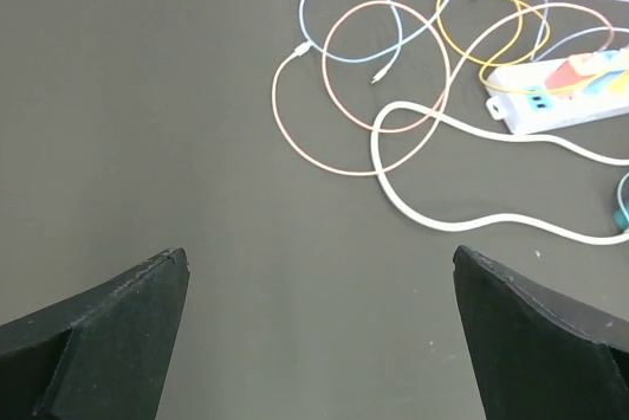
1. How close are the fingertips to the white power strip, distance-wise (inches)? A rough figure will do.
The gap is 17 inches.
